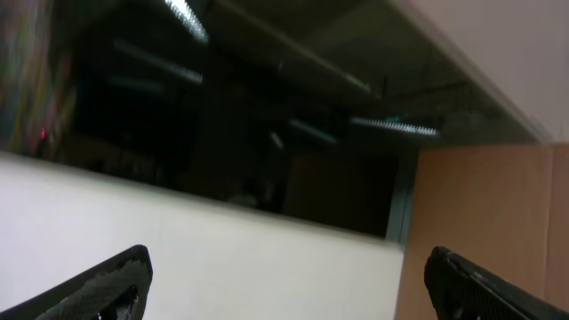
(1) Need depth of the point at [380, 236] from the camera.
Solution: 118.3 cm
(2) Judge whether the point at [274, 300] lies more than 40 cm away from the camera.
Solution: yes
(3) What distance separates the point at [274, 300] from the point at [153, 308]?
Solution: 30.6 cm
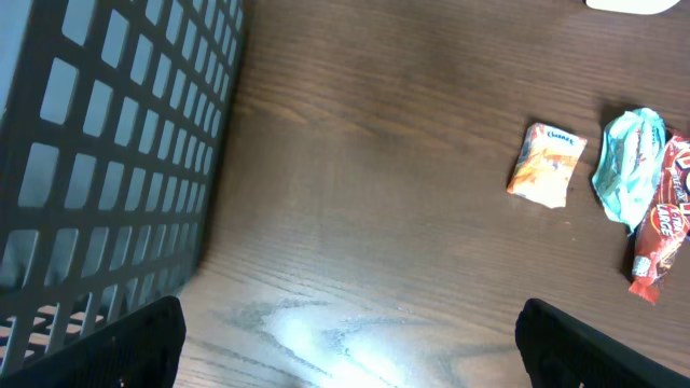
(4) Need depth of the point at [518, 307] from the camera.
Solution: 36.0 cm
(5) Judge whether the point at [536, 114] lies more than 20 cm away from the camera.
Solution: yes
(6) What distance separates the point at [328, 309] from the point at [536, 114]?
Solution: 30.4 cm
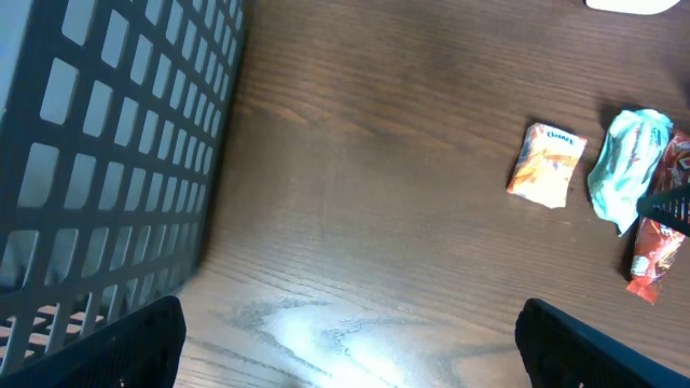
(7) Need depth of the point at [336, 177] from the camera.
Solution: 37.7 cm
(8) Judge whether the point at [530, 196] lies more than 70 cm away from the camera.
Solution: no
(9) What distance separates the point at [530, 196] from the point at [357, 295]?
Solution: 20.2 cm
